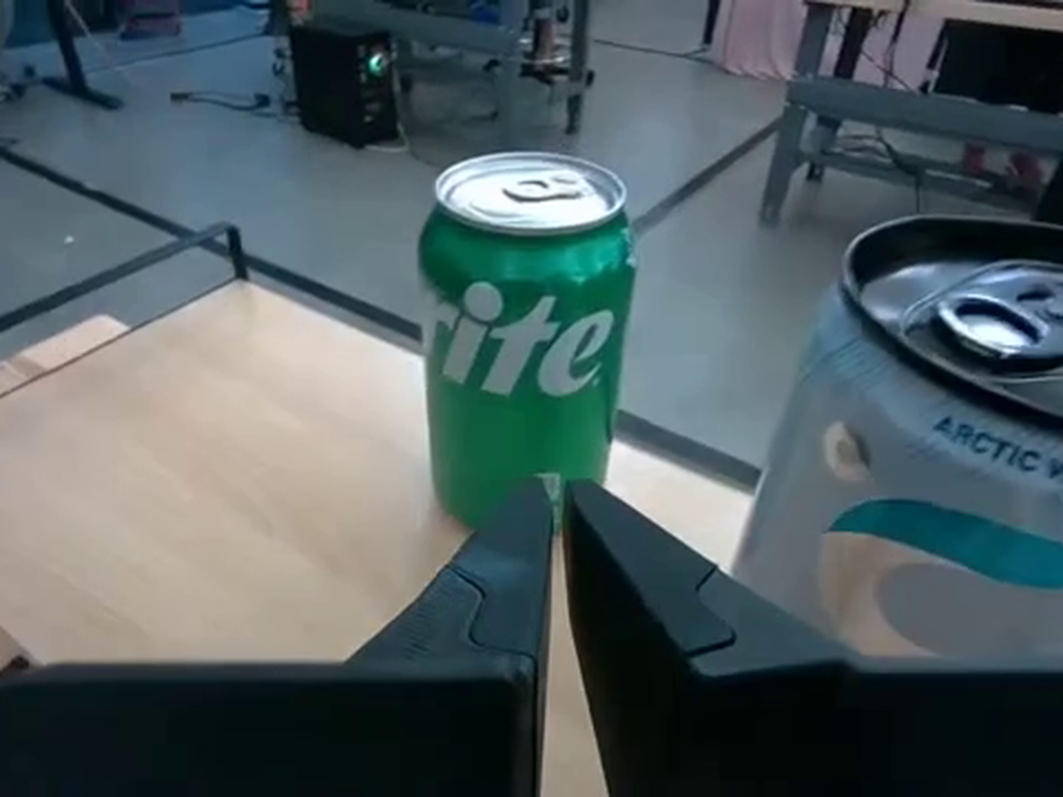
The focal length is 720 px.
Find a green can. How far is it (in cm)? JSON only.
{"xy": [523, 244], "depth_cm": 18.8}
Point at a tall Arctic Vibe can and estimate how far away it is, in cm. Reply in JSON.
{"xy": [982, 523], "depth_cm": 7.7}
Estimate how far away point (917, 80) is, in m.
2.70
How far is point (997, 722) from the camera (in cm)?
3.5
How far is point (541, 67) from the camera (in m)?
3.35
